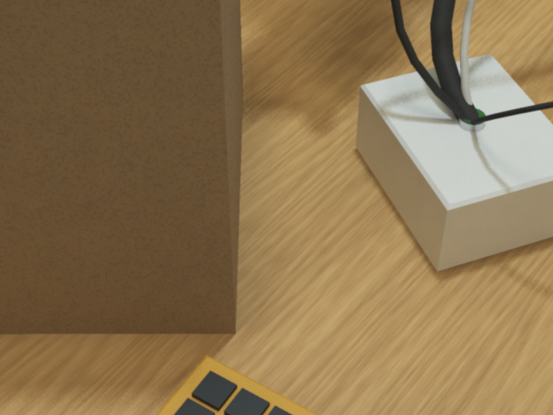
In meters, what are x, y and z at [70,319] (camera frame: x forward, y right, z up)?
(0.531, -0.108, -0.059)

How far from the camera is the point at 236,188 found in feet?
1.850

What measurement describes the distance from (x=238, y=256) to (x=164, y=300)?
7.1 cm

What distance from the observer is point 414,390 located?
0.515m

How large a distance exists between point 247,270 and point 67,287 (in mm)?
107

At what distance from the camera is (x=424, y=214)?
565 mm

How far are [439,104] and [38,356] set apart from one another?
0.266 metres

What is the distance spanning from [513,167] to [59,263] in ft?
0.812

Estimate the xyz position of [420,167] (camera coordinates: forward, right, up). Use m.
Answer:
(0.556, 0.079, 0.022)

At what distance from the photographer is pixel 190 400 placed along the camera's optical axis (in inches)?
19.32

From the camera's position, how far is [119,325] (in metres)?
0.535

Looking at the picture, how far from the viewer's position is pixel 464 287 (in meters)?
0.563

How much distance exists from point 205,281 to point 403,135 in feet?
0.481

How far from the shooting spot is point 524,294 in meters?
0.559

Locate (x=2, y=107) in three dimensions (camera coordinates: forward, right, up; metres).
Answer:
(0.429, -0.116, 0.042)

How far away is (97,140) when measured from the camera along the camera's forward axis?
1.451 ft

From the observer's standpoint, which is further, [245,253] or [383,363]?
[245,253]

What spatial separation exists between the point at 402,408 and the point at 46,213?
0.654ft

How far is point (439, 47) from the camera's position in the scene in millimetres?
576
